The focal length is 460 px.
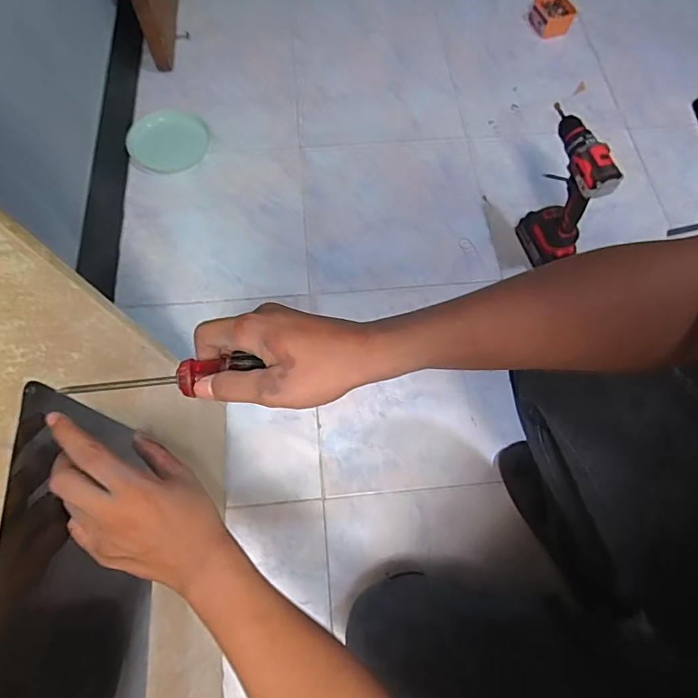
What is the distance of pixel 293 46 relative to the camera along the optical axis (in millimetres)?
1337

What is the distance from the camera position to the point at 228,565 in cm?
39.0

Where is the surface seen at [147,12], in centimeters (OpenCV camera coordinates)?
(-47.7, -79.6, 111.4)

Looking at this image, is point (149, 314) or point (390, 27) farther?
point (390, 27)

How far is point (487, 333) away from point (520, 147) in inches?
39.85

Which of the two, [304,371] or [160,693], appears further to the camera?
[160,693]

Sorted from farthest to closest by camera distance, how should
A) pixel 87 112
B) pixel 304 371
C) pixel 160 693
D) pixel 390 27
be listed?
1. pixel 390 27
2. pixel 87 112
3. pixel 160 693
4. pixel 304 371

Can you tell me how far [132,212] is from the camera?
3.480 ft

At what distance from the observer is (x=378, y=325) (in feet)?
1.162

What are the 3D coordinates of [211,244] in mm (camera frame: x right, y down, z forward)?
(-304, -232, 1035)

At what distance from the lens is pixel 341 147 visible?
117.5 cm

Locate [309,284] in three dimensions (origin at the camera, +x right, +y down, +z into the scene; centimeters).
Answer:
(-8.3, -13.5, 97.5)

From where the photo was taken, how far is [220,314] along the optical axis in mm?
957

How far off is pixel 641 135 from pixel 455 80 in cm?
50.3

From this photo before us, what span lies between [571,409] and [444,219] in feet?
2.392

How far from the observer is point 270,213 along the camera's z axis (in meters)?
1.070

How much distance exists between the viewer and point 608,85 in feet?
4.048

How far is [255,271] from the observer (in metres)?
1.003

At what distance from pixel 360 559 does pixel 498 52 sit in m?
1.407

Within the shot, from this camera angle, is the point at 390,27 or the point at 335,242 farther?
the point at 390,27

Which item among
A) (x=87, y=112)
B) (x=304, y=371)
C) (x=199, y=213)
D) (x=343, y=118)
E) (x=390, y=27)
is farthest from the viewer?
(x=390, y=27)

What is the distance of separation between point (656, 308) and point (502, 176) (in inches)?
34.89

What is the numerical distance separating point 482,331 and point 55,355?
35.9cm
